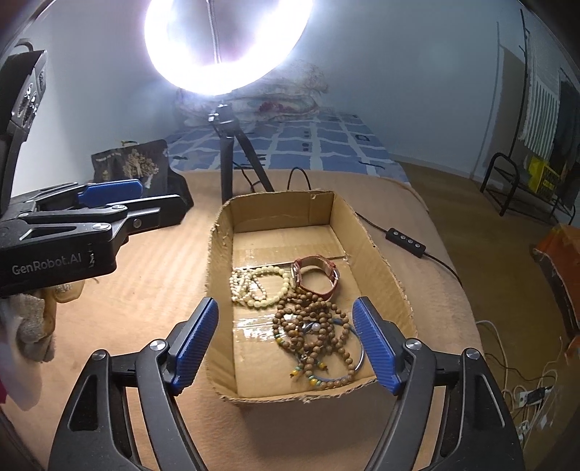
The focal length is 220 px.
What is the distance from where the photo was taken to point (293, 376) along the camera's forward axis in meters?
0.176

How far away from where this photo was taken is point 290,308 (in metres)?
0.240

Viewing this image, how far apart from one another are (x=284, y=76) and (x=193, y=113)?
1.620ft

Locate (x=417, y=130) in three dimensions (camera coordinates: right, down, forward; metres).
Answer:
(0.963, -0.803, 1.273)

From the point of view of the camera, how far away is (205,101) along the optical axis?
888 mm

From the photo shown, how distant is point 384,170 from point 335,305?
0.488m

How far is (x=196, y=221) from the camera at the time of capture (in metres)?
0.371

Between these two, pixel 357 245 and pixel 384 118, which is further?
pixel 384 118

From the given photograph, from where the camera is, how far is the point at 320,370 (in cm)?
18.4

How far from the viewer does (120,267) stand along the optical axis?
287mm

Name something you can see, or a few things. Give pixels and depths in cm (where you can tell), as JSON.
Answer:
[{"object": "black tripod", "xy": [226, 160], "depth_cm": 30.5}, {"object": "thin blue bangle", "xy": [357, 357]}, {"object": "open cardboard box", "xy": [363, 232], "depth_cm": 25.5}]

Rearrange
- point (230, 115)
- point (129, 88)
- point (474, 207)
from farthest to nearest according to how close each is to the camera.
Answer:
point (474, 207)
point (129, 88)
point (230, 115)

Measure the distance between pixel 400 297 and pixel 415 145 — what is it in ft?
5.409

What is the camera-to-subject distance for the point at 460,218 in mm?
962

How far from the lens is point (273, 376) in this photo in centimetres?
18.3

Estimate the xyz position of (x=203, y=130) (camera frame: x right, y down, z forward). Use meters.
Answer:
(-0.381, -0.518, 0.904)

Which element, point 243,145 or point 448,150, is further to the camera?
point 448,150

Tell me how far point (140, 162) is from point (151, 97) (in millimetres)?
763
